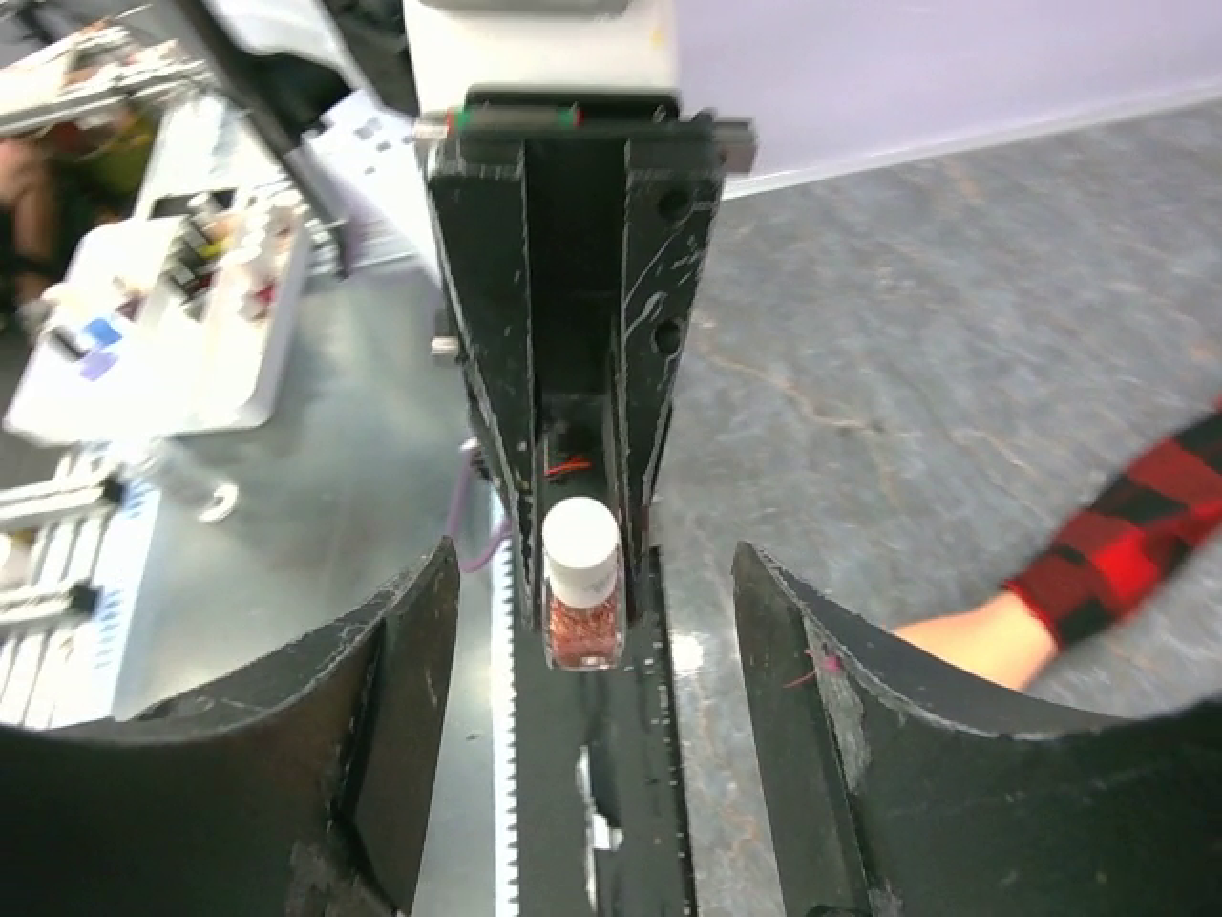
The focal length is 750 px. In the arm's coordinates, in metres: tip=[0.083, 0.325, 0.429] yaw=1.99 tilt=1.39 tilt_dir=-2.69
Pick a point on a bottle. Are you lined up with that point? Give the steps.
Bottle: at (583, 610)
Going straight down, the gripper lands at: (602, 572)
Error right in the image ≈ -0.009 m
Error up in the image ≈ 0.001 m
Image right, in the arm's axes = (cos(yaw), sin(yaw)) = (cos(1.99), sin(1.99)) = (-0.407, 0.913)
Image up, in the arm's axes = (-sin(yaw), cos(yaw)) = (-0.913, -0.407)
Move = error right × image right + error up × image up = -0.009 × (-0.407, 0.913) + 0.001 × (-0.913, -0.407) = (0.003, -0.009) m
Target = tip + move = (0.083, 0.325) + (0.003, -0.009) = (0.086, 0.316) m
Length of the move = √(0.003² + (-0.009)²) = 0.009 m
Lined up (within 0.02 m)? 0.009 < 0.02, so yes
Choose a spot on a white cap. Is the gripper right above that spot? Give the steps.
White cap: at (579, 526)
Going straight down, the gripper lands at: (602, 572)
Error right in the image ≈ -0.004 m
Error up in the image ≈ 0.010 m
Image right, in the arm's axes = (cos(yaw), sin(yaw)) = (cos(1.99), sin(1.99)) = (-0.407, 0.913)
Image up, in the arm's axes = (-sin(yaw), cos(yaw)) = (-0.913, -0.407)
Move = error right × image right + error up × image up = -0.004 × (-0.407, 0.913) + 0.010 × (-0.913, -0.407) = (-0.008, -0.008) m
Target = tip + move = (0.083, 0.325) + (-0.008, -0.008) = (0.075, 0.317) m
Length of the move = √((-0.008)² + (-0.008)²) = 0.011 m
Lined up (within 0.02 m)? 0.011 < 0.02, so yes
